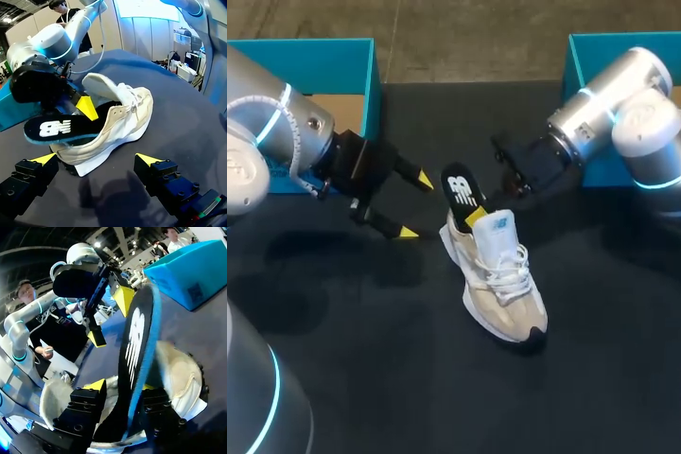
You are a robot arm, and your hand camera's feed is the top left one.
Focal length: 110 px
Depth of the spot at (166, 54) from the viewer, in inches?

Approx. 91.4 inches.

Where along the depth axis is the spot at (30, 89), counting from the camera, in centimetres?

Approx. 13.6 centimetres.

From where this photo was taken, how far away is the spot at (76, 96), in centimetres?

Approx. 16.0 centimetres.

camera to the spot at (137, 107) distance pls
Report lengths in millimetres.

Approx. 229 millimetres.

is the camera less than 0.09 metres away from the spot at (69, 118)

No.

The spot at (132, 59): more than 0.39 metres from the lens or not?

Yes.

